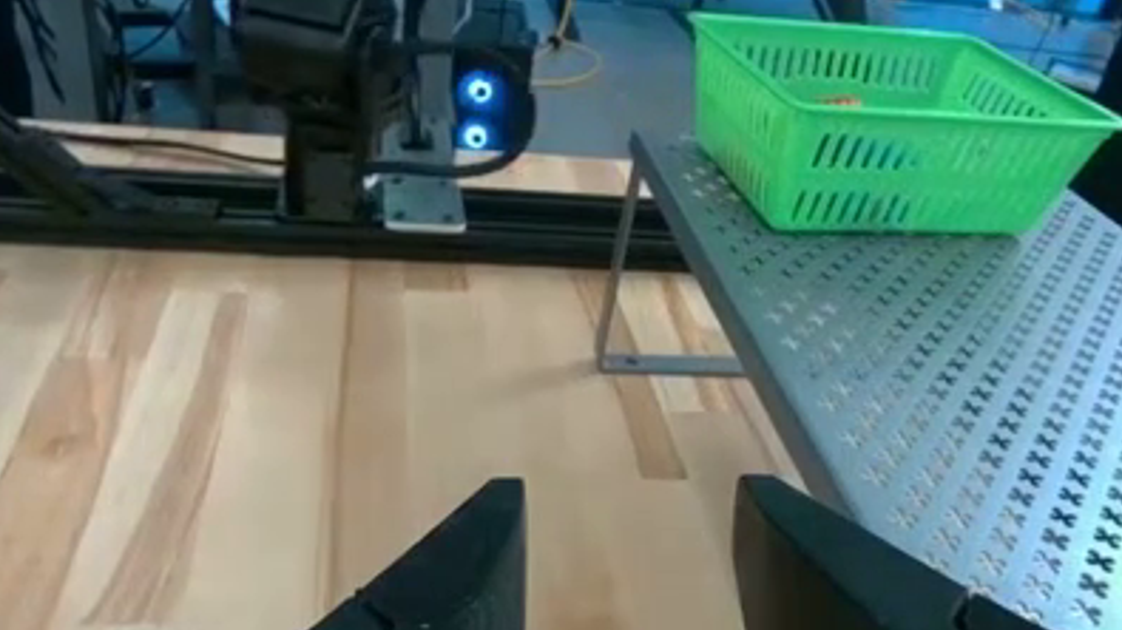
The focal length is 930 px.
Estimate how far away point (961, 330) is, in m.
0.320
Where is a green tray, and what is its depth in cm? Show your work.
Pixel: (901, 117)
Edge pixels: (695, 117), (1097, 148)
Size in pixels = √((1097 - 695)² + (148 - 117)²) = 403 px
Real size ≈ 16.2 cm
Distance from the camera = focal length × real size / size in pixels = 930 × 16.2 / 403 = 37.4 cm
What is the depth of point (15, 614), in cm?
33.5
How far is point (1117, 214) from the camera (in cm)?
302.2
